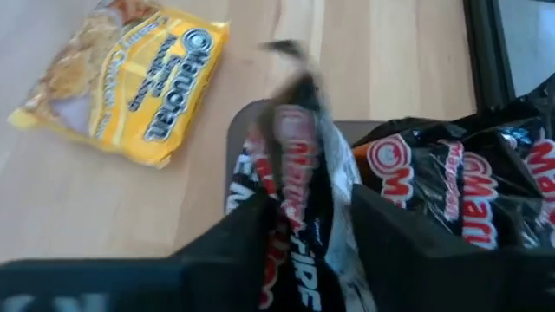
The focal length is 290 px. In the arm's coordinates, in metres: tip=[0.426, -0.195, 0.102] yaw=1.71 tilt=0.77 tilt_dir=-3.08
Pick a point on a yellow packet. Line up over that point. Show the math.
Yellow packet: pixel (116, 94)
Where the gripper would land: (303, 205)
Gap right in the image ≈ -0.119 m
Gap up in the image ≈ 0.094 m
Image right, in the arm's axes = (cos(yaw), sin(yaw)) = (cos(1.71), sin(1.71)) = (-0.139, 0.990)
Image up, in the arm's axes = (-sin(yaw), cos(yaw)) = (-0.990, -0.139)
Move = gap right × image right + gap up × image up = -0.119 × (-0.139, 0.990) + 0.094 × (-0.990, -0.139) = (-0.077, -0.131) m
Goal = tip + move = (0.426, -0.195) + (-0.077, -0.131) = (0.349, -0.326) m
Length of the move = √((-0.077)² + (-0.131)²) = 0.152 m
Already lined up (within 0.02 m)? 0.152 ≥ 0.02, so no
